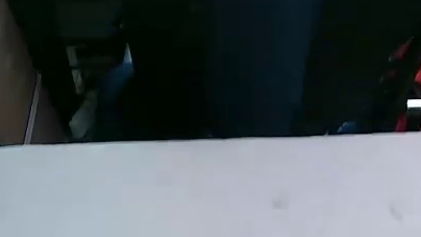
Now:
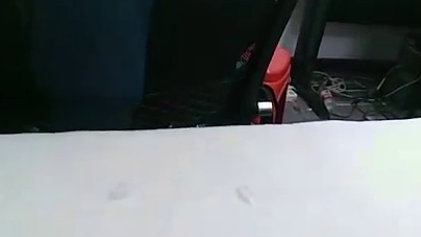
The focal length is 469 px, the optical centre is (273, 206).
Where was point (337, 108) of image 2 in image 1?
out of view
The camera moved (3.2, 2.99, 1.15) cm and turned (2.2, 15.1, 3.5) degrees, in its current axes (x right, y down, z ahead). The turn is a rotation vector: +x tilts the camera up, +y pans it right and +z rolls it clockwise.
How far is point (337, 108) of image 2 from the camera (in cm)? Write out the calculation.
Same point in image 1: out of view, so can't triangulate
Depth by eye ≈ 217.0 cm
